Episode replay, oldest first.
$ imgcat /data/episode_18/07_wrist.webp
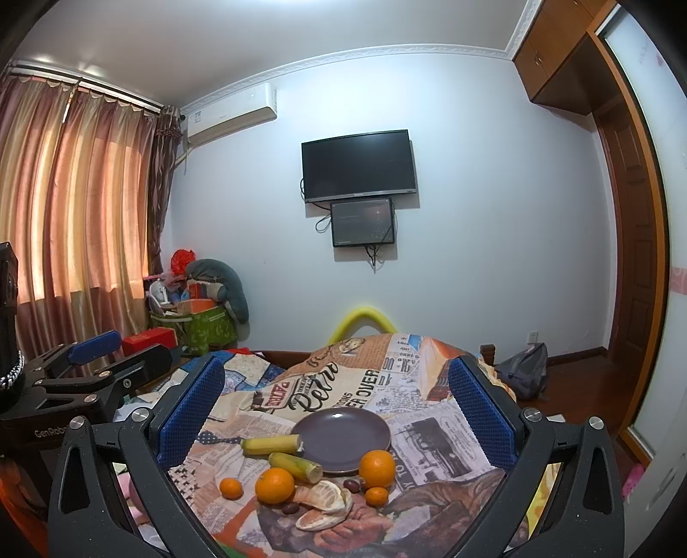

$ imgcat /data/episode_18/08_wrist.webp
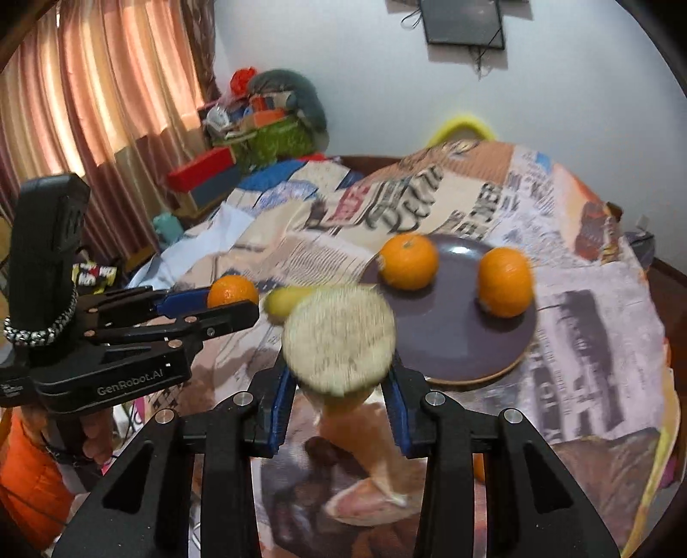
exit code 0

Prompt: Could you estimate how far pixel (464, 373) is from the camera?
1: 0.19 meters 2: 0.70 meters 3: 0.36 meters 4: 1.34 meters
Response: 1

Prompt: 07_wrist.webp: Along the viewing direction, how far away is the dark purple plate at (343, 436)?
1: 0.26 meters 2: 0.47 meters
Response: 2

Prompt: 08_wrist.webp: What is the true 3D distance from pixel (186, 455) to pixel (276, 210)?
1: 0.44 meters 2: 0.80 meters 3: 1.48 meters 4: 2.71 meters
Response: 1

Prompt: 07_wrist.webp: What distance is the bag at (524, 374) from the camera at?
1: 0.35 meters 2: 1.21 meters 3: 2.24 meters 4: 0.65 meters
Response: 2

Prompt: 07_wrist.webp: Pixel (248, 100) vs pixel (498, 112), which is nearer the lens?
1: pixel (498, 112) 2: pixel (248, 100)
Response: 1

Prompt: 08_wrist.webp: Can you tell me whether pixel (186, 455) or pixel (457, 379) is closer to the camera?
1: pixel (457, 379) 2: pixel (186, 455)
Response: 2

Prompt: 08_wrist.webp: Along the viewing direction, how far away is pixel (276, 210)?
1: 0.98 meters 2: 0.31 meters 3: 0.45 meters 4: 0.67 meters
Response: 3

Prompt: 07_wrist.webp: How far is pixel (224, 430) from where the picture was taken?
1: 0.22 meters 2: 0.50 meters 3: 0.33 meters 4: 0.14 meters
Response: 2

